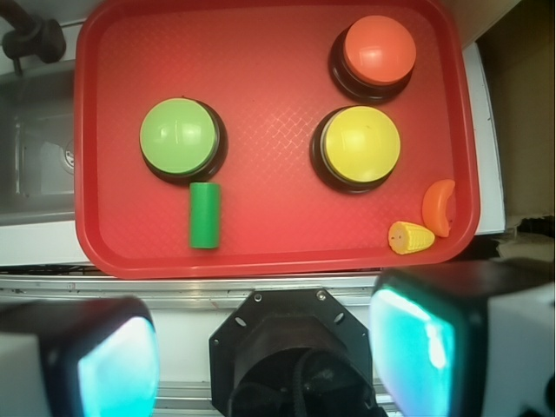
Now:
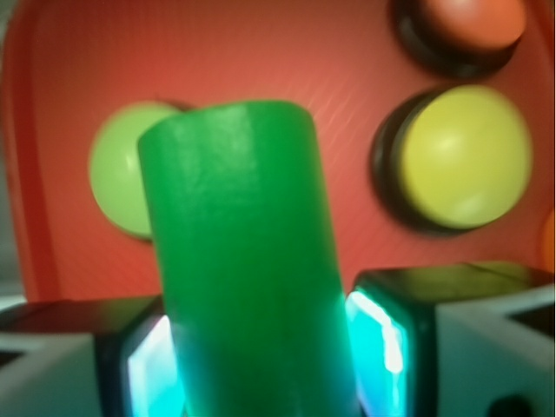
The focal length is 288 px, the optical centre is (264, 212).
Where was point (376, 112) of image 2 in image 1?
[315, 119]
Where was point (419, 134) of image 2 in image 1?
[331, 130]
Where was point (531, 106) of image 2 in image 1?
[413, 122]
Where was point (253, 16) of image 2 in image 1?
[247, 55]
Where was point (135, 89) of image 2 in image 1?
[169, 91]
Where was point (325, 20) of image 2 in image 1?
[290, 62]
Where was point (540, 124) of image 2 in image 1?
[419, 133]
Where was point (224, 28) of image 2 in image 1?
[228, 60]
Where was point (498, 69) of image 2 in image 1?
[391, 99]
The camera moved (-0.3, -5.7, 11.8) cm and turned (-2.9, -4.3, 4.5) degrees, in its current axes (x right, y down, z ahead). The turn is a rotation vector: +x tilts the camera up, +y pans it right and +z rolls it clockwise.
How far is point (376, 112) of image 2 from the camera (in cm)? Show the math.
Match in image 1: (315, 119)
Lens distortion: small
With the camera's turn undone = (315, 119) rotated by (2.9, 4.3, -4.5) degrees = (330, 96)
Parallax in x = 330 − 376 = -46 px
Pixels from centre = 330 − 264 = 66 px
Depth = (focal length × move right − pixels from centre × move ahead) / parallax = (288 × (-0.3) − 66 × 11.8) / (-46) = (-86.4 − 778.8) / (-46) = -865.2 / (-46) = 18.8 cm
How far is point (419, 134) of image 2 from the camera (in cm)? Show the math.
Match in image 1: (331, 130)
Lens distortion: small
With the camera's turn undone = (331, 130) rotated by (2.9, 4.3, -4.5) degrees = (348, 106)
Parallax in x = 348 − 419 = -71 px
Pixels from centre = 348 − 264 = 84 px
Depth = (focal length × move right − pixels from centre × move ahead) / parallax = (288 × (-0.3) − 84 × 11.8) / (-71) = (-86.4 − 991.2) / (-71) = -1077.6 / (-71) = 15.2 cm
